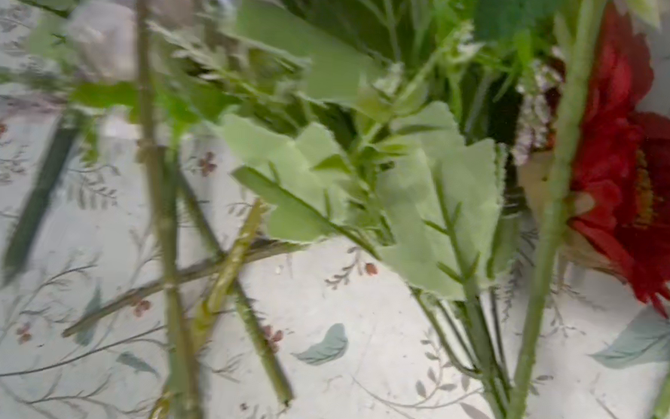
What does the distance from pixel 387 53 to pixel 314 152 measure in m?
0.033

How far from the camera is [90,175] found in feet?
1.049

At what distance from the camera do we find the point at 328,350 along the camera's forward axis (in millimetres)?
225

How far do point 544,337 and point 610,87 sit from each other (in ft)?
0.319

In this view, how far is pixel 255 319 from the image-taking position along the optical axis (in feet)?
0.807

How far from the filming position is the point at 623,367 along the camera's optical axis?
0.165 m

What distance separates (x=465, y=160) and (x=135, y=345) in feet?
0.690

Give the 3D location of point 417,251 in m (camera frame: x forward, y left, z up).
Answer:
(0.154, -0.026, -0.012)

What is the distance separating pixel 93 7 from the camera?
0.551ft

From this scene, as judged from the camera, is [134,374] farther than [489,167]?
Yes

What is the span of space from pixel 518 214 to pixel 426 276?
1.34 inches

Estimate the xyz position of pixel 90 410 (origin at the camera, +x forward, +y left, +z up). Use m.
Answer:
(0.289, 0.124, -0.099)

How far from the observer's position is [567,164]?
0.400 feet

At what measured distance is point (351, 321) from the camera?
0.729ft

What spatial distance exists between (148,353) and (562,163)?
229 millimetres

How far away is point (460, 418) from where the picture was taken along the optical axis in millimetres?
191

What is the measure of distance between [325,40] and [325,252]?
0.400ft

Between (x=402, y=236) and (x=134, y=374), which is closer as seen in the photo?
(x=402, y=236)

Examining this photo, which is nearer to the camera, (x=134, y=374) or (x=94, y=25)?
(x=94, y=25)

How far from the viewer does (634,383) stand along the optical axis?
0.531 feet

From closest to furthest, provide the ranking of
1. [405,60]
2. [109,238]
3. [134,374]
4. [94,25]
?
[405,60], [94,25], [134,374], [109,238]

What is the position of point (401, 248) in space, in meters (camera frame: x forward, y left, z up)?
(0.155, -0.021, -0.011)

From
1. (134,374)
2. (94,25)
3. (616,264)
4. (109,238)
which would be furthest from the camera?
(109,238)
